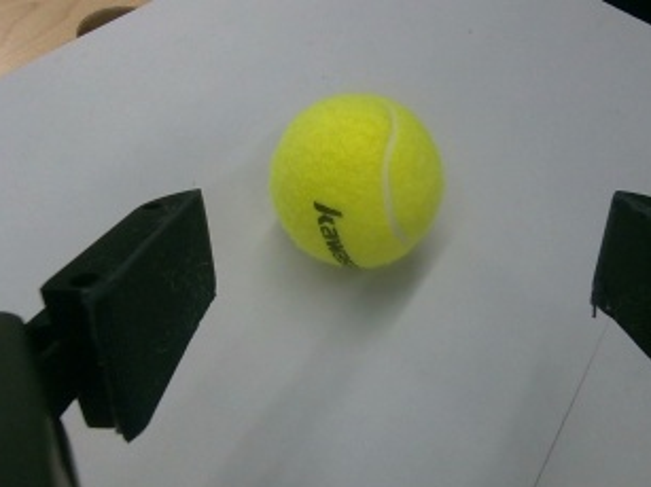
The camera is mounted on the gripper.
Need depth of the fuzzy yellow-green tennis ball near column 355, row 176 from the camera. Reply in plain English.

The fuzzy yellow-green tennis ball near column 355, row 176 appears at a camera distance of 148 millimetres.

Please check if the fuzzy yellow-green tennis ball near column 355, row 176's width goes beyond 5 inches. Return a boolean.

False

